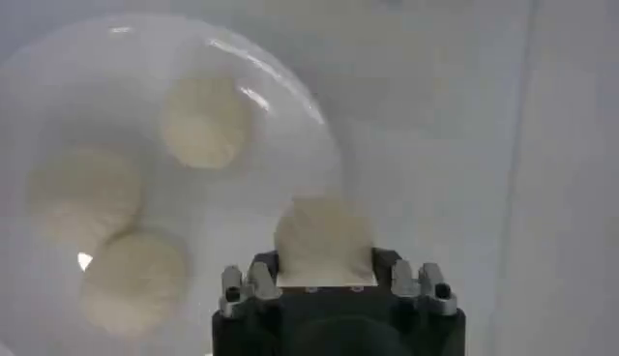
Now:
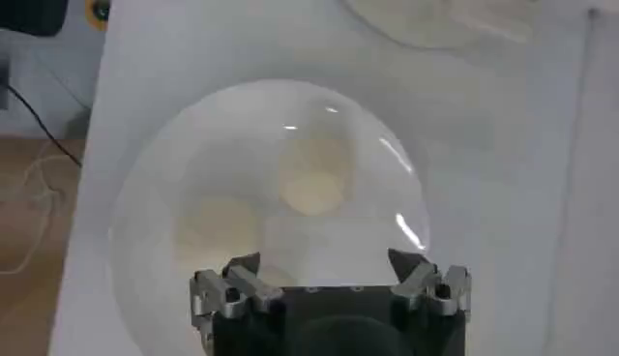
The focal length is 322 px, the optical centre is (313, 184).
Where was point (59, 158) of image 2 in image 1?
hidden
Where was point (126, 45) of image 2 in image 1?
out of view
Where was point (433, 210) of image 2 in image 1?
[353, 169]
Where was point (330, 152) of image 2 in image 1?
[223, 99]
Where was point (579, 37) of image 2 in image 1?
out of view
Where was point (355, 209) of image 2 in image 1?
[256, 165]
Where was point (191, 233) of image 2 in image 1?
[51, 189]
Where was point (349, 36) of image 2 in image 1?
out of view
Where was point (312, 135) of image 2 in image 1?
[201, 79]
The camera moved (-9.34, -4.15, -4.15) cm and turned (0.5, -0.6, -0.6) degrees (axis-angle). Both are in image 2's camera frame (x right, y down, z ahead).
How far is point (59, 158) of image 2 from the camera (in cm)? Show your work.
In image 1: hidden, so can't triangulate
Depth by eye ≈ 94.9 cm
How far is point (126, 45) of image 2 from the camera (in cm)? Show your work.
In image 1: out of view, so can't triangulate
Depth by eye ≈ 28.8 cm
